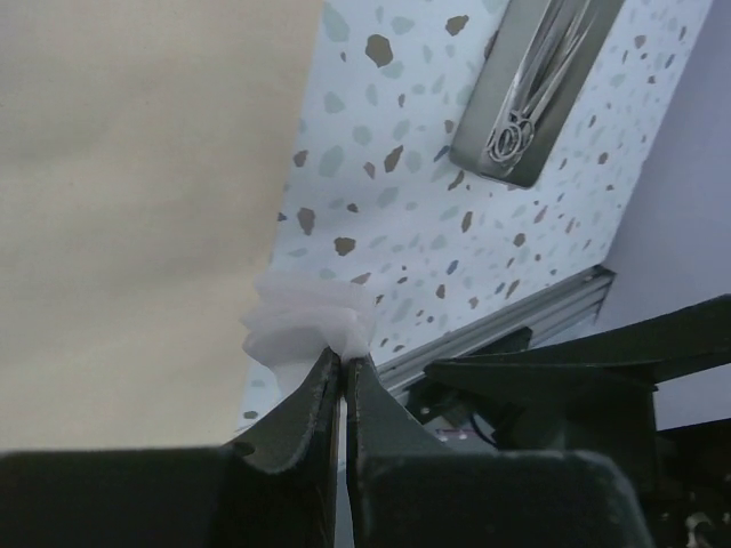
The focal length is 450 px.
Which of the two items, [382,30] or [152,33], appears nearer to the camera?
[152,33]

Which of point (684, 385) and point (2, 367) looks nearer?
point (2, 367)

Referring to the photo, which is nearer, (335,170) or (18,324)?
(18,324)

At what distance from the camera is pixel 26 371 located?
0.739 feet

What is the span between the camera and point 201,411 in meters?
0.313

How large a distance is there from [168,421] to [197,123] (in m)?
0.198

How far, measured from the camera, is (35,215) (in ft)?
0.638

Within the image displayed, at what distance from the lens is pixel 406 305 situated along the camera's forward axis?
1.310 ft

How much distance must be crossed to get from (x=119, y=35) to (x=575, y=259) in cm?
53.9

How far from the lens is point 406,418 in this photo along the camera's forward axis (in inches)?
3.43

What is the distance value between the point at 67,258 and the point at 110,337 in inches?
2.10

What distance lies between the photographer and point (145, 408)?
0.923 ft

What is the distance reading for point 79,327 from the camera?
0.230 meters

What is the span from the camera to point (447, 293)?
430 millimetres

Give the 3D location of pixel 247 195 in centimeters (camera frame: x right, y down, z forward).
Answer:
(-7.1, -4.7, 25.3)

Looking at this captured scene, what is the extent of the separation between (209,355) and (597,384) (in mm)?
229

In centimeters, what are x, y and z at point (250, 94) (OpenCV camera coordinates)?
(-6.2, -9.3, 22.5)

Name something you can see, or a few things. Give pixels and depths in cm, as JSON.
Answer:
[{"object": "steel tray", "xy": [577, 74], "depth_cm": 35.1}]
